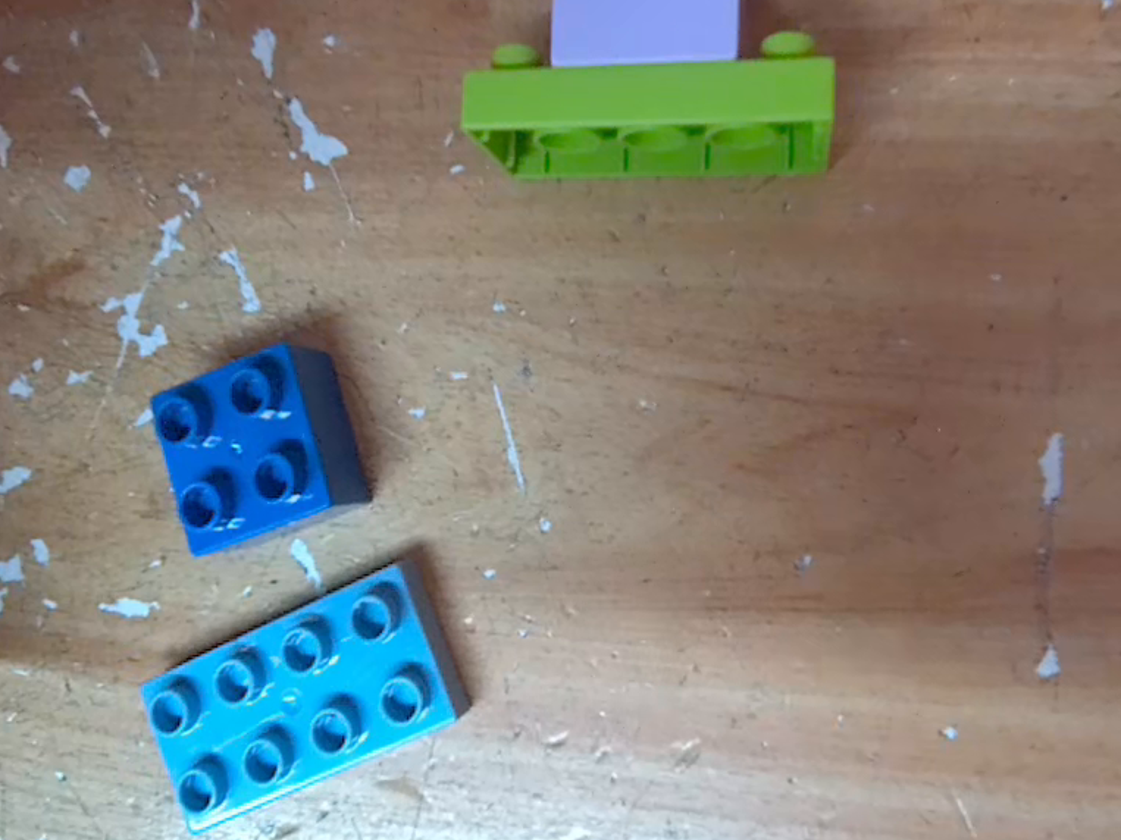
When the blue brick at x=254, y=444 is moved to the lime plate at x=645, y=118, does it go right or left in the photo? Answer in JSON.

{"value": "right"}

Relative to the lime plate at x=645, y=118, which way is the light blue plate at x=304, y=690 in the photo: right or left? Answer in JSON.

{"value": "left"}

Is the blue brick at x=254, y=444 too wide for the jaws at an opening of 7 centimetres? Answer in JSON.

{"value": false}

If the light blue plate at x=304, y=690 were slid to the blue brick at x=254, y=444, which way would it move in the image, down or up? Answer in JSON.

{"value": "up"}

